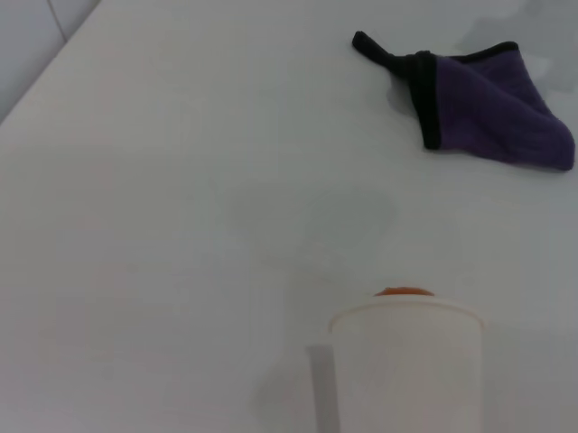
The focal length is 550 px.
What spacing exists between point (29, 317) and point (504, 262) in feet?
0.914

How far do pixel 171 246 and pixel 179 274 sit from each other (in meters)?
0.022

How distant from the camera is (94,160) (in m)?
0.399

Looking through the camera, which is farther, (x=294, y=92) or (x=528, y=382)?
(x=294, y=92)

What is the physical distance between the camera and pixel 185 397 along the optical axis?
0.287m

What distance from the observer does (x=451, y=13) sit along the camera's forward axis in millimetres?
482

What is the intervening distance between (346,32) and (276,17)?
0.066m

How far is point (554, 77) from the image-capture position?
0.424 meters

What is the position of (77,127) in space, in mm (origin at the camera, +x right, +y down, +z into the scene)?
(-157, -70, 422)

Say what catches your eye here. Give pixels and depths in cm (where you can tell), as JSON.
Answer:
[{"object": "rag", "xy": [492, 113], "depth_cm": 37.1}, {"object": "stain", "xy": [405, 290]}]

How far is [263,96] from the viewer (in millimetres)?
431

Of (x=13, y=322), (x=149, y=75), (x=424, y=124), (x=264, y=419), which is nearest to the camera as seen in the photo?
(x=264, y=419)

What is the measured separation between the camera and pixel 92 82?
1.492 feet

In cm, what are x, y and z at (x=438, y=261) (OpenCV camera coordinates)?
(9.3, 2.5, 32.9)

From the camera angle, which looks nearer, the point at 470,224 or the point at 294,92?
the point at 470,224

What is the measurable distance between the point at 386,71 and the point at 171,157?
18.4cm

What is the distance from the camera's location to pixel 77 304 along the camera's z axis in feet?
1.069

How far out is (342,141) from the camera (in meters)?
0.396
